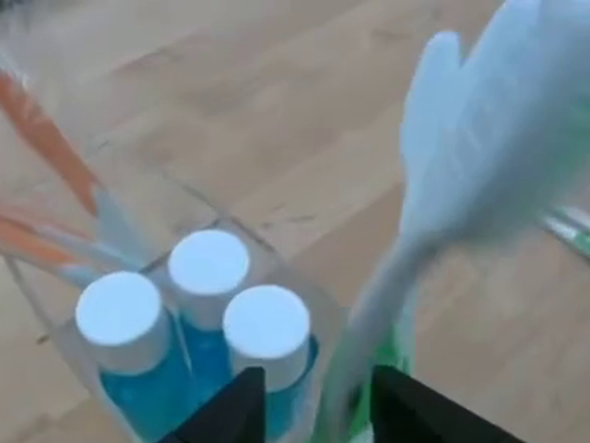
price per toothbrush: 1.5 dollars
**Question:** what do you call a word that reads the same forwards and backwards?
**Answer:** it's called a palindrome.

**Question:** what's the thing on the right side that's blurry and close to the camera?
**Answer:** a pale toothbrush or brush head

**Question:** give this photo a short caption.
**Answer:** a robot's view of a brush and some blue bottles on a wooden table.

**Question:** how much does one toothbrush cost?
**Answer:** one toothbrush costs 1.5 dollars.

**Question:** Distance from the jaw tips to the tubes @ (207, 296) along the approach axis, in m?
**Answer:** 0.028

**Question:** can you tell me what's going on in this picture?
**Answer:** a pale brush-like object is up close near dark gripper fingers, beside a clear container with white-capped blue tubes on a wooden surface.

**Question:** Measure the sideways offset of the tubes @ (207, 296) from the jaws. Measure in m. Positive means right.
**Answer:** -0.025

